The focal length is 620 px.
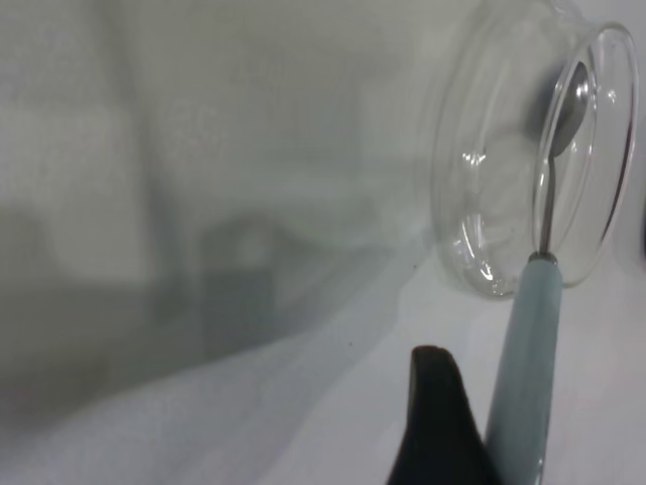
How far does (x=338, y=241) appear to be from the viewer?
148mm

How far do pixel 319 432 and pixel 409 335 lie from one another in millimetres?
41

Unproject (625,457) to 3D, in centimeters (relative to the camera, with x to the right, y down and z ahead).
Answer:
(21.0, 14.8, 44.5)

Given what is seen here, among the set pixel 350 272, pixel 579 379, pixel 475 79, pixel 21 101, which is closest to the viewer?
pixel 21 101

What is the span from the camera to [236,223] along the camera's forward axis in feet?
0.40

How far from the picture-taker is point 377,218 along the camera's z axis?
0.515ft

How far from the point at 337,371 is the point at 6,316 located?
0.283 feet

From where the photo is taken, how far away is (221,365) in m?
0.13

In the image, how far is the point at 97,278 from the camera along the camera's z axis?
0.10 metres

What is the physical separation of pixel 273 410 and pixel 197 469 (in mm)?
22

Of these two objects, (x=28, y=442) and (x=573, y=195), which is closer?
(x=28, y=442)

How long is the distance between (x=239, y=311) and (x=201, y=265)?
0.051 feet

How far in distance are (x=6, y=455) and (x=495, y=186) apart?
15.5cm

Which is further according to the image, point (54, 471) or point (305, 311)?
point (305, 311)

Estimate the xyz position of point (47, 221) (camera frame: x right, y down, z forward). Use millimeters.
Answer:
(-43, -4, 94)

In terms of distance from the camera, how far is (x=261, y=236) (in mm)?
128

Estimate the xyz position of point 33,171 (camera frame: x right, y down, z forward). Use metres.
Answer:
(-0.043, -0.011, 0.091)

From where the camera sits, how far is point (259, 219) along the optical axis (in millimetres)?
127

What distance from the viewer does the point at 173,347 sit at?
0.386ft

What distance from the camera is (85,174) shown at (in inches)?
3.81

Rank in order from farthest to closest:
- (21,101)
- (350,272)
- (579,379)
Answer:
(579,379) → (350,272) → (21,101)

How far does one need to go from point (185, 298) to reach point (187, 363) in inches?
0.53
